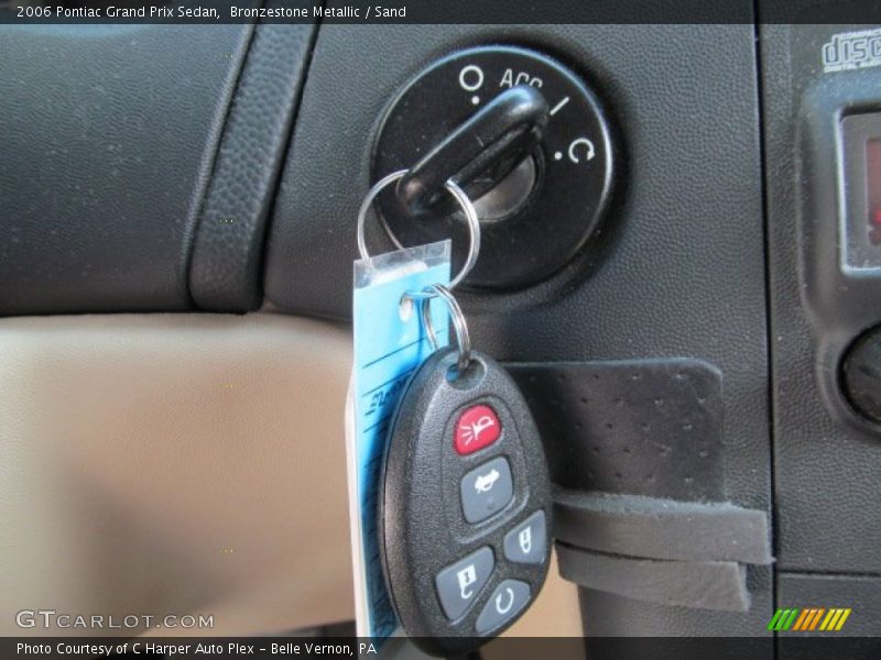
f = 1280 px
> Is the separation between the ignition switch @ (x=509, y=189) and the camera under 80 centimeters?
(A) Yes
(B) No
A
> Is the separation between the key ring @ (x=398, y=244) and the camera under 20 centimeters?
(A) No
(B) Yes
A
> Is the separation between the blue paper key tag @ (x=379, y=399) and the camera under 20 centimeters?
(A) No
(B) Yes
A
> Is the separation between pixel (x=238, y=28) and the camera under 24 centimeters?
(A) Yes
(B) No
B
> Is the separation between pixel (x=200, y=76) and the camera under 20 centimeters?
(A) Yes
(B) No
B
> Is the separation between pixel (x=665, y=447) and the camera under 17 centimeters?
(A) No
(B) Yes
A
